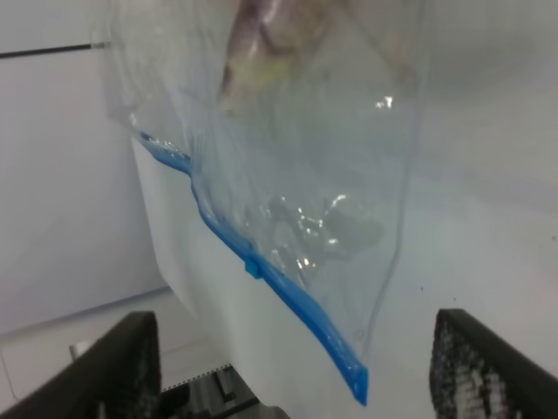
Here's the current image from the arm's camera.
From the current fingertip position, the blue strip is reached by moving 0.036 meters to the right, 0.126 meters down and 0.162 meters forward.
